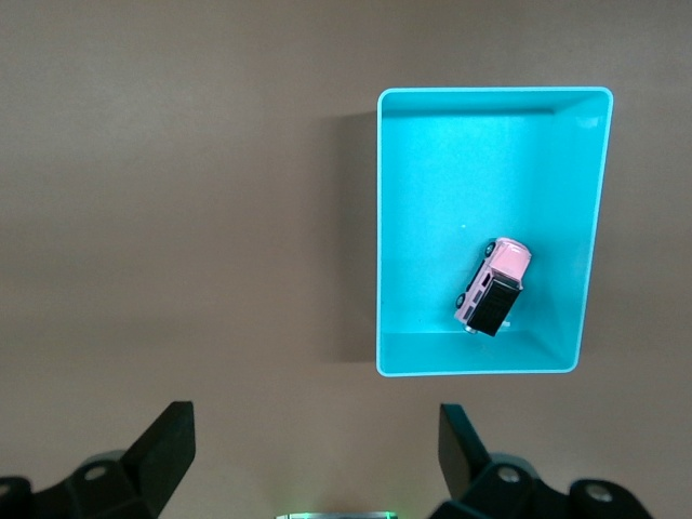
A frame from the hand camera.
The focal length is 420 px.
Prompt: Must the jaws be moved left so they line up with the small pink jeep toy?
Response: no

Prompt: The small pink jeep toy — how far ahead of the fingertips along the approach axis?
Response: about 14.2in

